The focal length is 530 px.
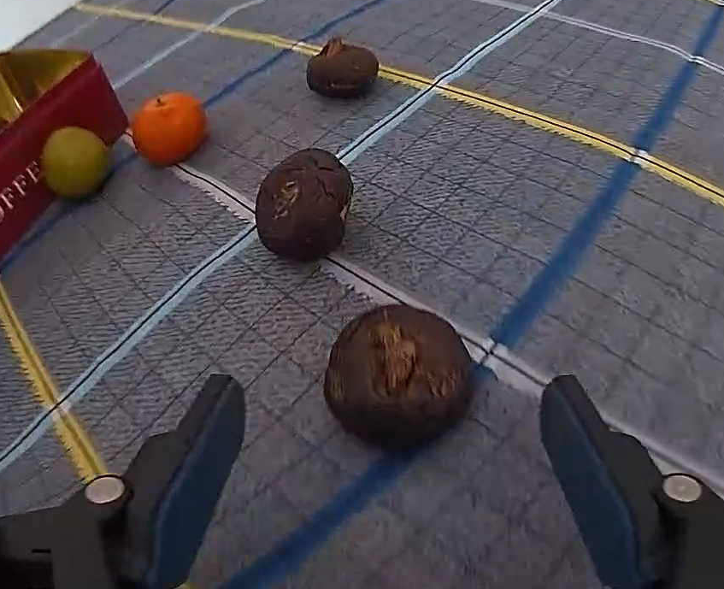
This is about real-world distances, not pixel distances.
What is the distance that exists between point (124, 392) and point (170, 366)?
20 mm

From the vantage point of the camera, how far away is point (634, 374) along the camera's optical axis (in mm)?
139

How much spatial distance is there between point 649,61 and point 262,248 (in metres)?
0.221

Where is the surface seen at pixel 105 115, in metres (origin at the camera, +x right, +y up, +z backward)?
(-0.146, 0.097, -0.258)

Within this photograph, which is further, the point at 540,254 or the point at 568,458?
the point at 540,254

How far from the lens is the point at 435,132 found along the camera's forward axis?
0.723ft

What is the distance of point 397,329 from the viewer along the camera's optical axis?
0.135 meters

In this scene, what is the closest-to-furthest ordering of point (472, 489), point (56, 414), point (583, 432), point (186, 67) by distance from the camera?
1. point (583, 432)
2. point (472, 489)
3. point (56, 414)
4. point (186, 67)

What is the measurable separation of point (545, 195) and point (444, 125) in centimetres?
6.1

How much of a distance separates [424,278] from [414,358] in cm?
5.0

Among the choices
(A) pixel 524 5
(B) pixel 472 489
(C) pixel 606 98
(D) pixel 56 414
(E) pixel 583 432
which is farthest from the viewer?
(A) pixel 524 5

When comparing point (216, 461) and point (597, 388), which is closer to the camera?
point (216, 461)

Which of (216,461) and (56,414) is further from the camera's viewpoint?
(56,414)

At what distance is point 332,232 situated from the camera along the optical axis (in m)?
0.174

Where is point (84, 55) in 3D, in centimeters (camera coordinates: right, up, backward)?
(-16.0, 13.0, -24.5)

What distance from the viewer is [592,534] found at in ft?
0.258

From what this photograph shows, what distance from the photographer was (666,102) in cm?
20.9

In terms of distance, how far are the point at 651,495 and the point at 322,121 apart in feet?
0.701

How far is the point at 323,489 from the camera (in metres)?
0.137

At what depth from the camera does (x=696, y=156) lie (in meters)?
0.184

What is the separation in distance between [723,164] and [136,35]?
0.428 metres

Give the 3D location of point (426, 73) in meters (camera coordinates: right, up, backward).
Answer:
(0.032, 0.112, -0.250)

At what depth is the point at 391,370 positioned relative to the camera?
0.130m
